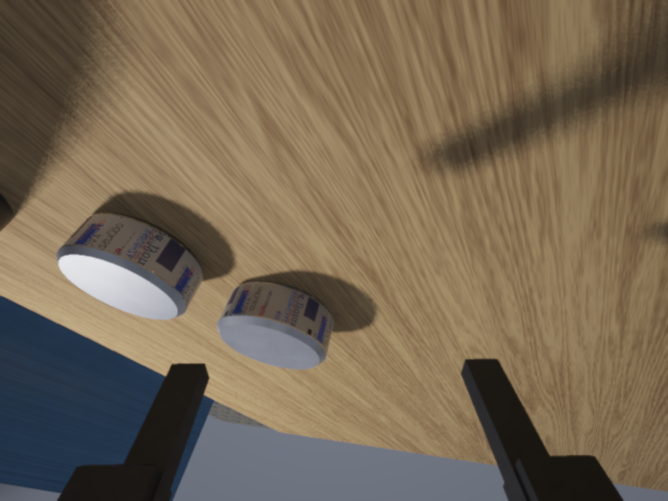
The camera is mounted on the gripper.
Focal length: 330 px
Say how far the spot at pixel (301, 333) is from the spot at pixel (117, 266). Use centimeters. 11.7
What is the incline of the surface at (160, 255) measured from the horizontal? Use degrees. 90
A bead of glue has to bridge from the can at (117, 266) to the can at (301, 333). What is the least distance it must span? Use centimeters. 2.3
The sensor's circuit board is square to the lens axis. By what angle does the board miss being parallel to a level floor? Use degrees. 53
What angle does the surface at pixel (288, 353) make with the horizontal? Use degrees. 0
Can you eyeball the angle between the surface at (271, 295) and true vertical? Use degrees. 0
